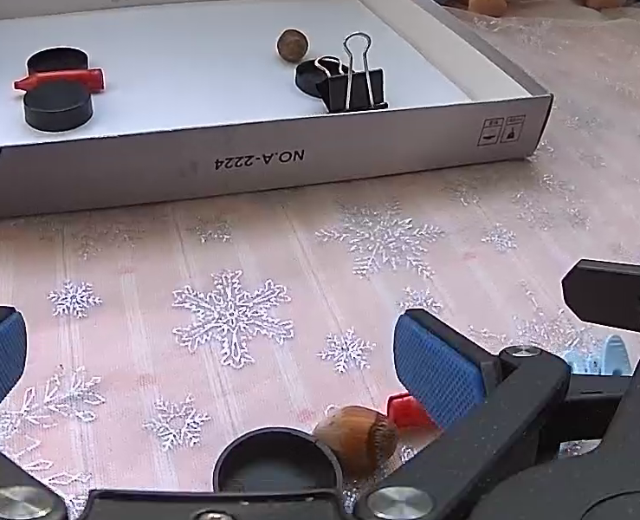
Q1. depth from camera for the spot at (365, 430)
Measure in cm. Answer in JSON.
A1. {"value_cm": 17.5}

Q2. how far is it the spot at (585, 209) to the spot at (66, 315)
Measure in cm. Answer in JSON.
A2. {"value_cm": 23.6}

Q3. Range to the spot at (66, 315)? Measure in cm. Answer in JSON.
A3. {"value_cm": 20.5}

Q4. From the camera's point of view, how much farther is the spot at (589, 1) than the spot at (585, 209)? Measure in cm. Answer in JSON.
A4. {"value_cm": 23.6}

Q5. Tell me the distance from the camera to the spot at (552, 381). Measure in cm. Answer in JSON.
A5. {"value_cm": 9.4}

